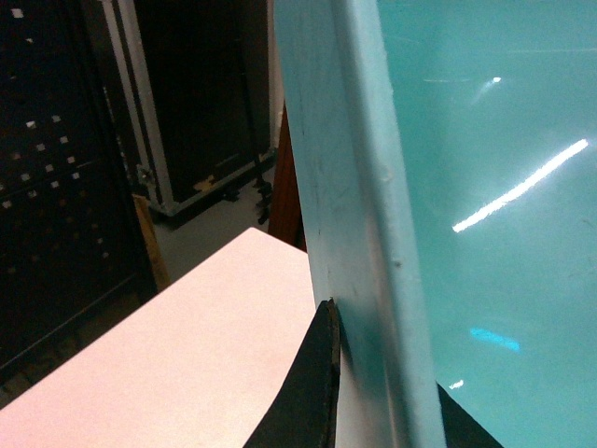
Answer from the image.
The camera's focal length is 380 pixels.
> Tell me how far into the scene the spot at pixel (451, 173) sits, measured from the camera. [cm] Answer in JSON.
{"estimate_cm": 14.8}
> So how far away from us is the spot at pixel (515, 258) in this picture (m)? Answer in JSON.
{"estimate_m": 0.155}
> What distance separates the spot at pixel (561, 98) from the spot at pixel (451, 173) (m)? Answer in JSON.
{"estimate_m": 0.057}
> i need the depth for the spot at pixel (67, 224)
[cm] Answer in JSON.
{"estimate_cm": 67.5}
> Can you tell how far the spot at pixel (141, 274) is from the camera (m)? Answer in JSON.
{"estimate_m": 0.876}
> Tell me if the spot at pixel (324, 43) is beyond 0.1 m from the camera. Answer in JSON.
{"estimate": false}
